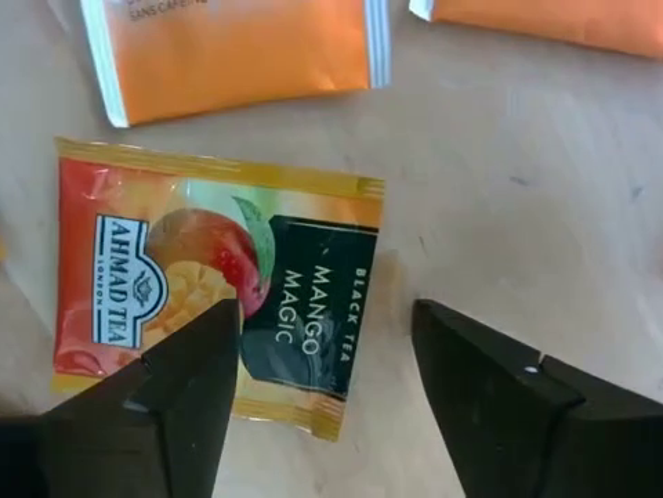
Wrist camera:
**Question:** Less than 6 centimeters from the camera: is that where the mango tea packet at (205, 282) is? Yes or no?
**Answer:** no

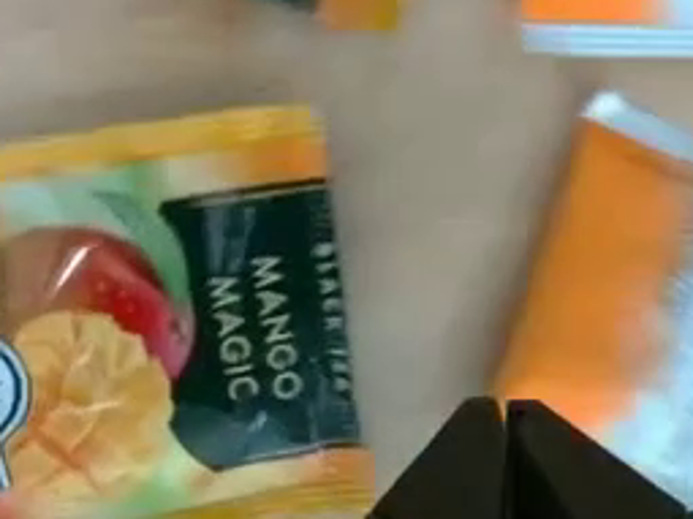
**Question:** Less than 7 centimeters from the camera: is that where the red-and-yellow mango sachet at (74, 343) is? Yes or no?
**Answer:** no

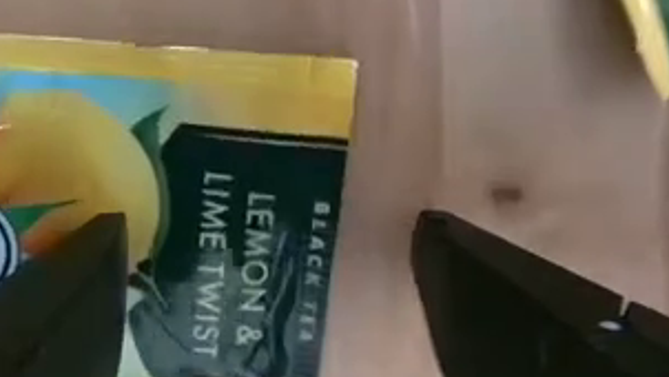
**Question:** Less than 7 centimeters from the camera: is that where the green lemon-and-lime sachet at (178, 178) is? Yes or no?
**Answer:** no

